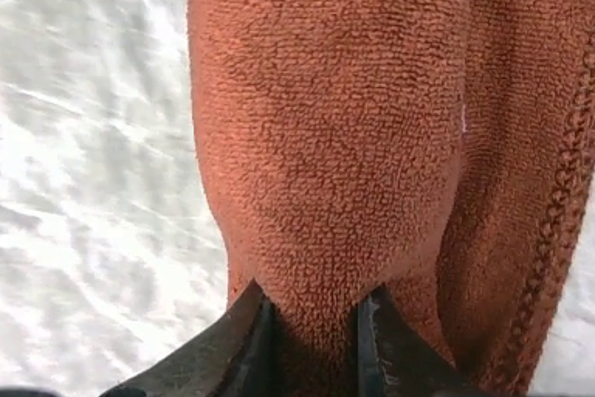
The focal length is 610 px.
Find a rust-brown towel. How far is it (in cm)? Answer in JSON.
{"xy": [408, 3], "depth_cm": 11.1}
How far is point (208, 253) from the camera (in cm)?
19.2
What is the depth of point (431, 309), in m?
0.14
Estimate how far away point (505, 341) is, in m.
0.15
